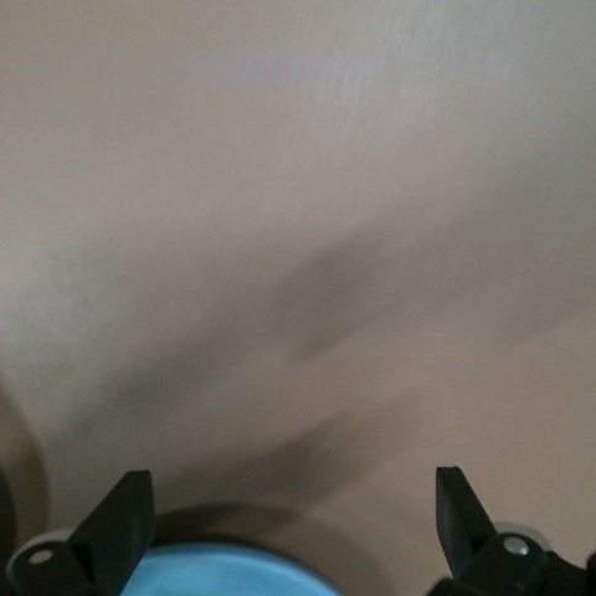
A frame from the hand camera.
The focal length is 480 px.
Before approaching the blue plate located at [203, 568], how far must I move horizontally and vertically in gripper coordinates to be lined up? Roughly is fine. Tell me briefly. It's 5cm left and 8cm down in the gripper's frame.
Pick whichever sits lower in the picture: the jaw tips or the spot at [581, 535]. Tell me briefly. The spot at [581, 535] is lower in the picture.
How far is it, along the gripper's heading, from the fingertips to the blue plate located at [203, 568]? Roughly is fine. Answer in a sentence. For the fingertips to be even with the blue plate located at [203, 568], the arm must advance 7cm.
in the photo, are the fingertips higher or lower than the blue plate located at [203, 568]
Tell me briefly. The fingertips are higher in the photo.
